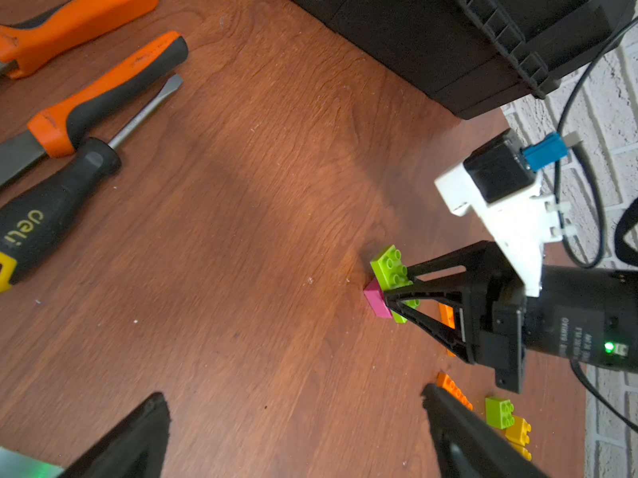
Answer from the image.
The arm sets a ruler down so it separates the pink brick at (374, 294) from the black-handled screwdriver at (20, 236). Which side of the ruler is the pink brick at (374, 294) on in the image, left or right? right
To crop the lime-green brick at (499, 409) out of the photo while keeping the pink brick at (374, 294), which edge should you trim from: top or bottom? bottom
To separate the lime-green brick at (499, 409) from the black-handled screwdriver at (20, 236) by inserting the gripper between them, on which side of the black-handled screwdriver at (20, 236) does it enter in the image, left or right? right
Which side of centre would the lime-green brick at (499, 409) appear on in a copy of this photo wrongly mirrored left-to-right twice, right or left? right
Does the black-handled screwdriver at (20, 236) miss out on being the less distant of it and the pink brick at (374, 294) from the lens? no
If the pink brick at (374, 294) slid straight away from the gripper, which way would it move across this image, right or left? right
